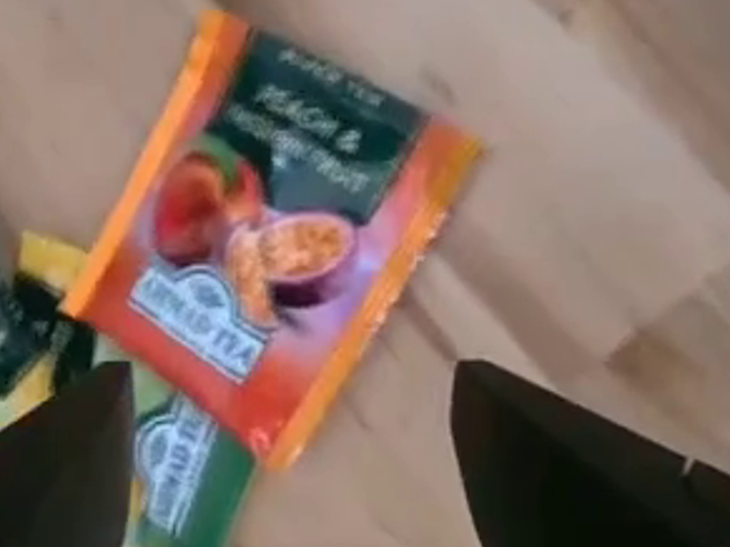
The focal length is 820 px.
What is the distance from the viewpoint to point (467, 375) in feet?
0.344

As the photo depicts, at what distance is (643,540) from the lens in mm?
71

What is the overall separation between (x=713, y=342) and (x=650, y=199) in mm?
26

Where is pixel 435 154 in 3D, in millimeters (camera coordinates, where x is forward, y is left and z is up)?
(156, -13, 22)

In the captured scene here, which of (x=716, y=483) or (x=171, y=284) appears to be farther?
(x=171, y=284)

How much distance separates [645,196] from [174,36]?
4.00 inches

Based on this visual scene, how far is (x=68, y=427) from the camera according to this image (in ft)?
0.259

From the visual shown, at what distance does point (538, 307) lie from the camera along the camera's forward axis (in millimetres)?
156

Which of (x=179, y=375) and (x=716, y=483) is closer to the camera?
(x=716, y=483)

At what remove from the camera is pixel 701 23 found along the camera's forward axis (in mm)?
144

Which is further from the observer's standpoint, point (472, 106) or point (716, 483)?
point (472, 106)

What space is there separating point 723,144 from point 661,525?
9.4 centimetres

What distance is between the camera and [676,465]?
0.079m

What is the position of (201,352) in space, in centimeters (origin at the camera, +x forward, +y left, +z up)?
(16.9, 3.5, -1.7)

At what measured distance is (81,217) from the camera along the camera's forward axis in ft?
0.613

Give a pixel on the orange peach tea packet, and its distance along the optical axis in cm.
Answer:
(272, 227), 16.5 cm

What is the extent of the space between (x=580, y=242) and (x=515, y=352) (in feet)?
0.077

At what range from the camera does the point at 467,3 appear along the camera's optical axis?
6.11 inches
